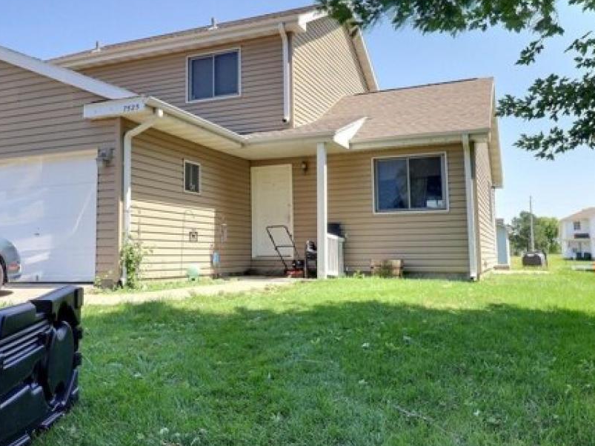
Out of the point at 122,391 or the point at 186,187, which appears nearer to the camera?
the point at 122,391

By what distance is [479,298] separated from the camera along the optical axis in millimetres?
7057

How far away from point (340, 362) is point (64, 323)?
1.90m

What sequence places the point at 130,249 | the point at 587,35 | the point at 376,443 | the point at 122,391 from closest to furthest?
the point at 376,443, the point at 122,391, the point at 587,35, the point at 130,249

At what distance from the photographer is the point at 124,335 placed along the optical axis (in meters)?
4.51

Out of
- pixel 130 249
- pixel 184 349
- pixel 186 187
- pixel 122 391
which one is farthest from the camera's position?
pixel 186 187

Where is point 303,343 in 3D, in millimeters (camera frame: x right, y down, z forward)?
(38, 965, 4226)

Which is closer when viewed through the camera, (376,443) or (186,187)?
(376,443)

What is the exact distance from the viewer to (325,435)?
8.08ft

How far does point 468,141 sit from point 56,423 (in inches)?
359

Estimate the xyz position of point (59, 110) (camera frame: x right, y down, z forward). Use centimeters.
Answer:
(-398, -188, 825)

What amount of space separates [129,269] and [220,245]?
298 centimetres

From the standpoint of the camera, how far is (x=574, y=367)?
3.62 meters

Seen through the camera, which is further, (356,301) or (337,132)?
(337,132)

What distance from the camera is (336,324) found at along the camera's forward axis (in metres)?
4.95

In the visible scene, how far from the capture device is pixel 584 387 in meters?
3.20

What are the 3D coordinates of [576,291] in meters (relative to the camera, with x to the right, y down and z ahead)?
(4.22, 1.03, 8.38)

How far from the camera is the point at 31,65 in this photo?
8355mm

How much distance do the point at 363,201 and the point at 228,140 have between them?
3.19 metres

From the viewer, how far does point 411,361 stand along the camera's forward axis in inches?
145

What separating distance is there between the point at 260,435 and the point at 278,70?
964 centimetres

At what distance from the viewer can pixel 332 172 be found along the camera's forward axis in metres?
11.3

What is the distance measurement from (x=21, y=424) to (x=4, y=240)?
18.0ft
